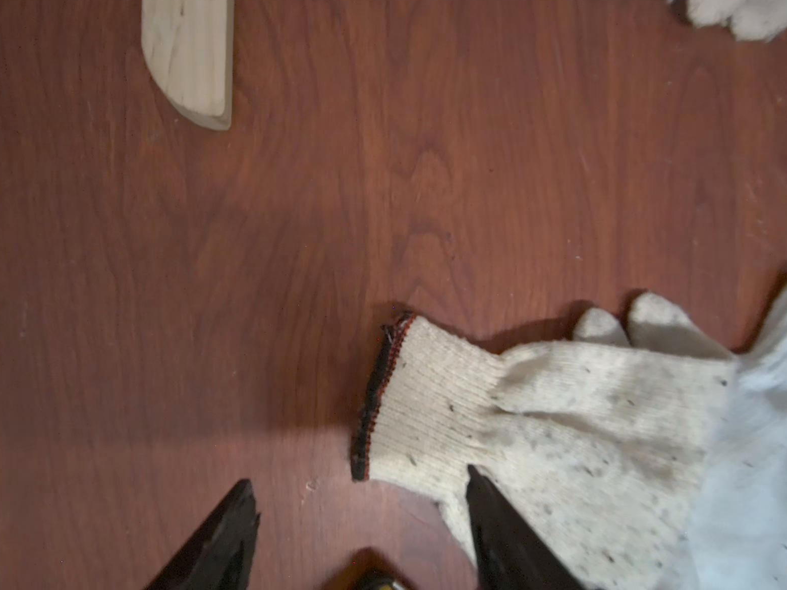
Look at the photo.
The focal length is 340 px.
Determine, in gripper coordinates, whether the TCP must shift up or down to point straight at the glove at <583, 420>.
down
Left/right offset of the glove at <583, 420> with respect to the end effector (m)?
right: 0.094m
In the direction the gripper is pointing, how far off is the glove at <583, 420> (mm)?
around 47mm
